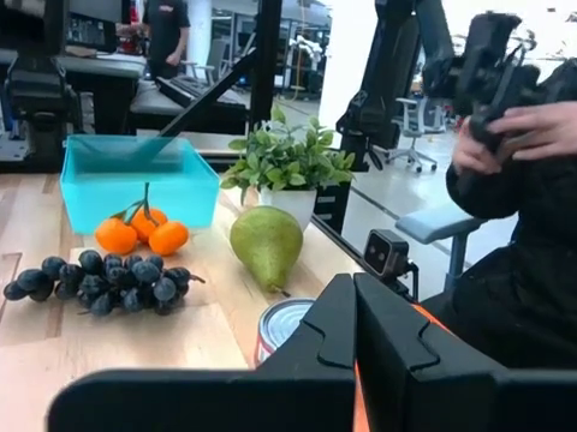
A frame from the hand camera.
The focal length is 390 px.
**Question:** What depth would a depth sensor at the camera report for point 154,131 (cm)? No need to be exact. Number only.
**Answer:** 102

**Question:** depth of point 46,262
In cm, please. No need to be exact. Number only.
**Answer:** 34

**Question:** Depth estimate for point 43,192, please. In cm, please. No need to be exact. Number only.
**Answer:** 58

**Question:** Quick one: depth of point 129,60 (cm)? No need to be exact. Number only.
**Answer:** 111

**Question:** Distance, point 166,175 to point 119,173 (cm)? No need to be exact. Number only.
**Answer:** 8

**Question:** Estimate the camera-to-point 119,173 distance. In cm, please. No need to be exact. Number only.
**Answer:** 69

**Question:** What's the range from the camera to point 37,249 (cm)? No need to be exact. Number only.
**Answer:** 44

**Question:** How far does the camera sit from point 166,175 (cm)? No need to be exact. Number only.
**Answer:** 71

